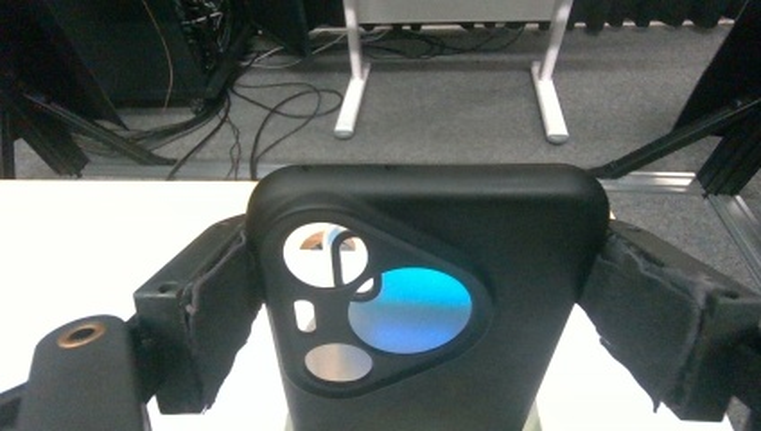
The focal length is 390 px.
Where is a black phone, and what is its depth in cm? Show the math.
Location: (431, 297)
Edge pixels: (266, 298), (577, 298)
Apparent span = 577 - 266 = 311 px
True span ≈ 7.0 cm
Depth = focal length · true span / apparent span = 390 · 7.0 / 311 = 8.8 cm
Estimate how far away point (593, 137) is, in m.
1.357
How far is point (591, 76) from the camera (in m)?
1.595
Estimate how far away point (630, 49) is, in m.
1.712
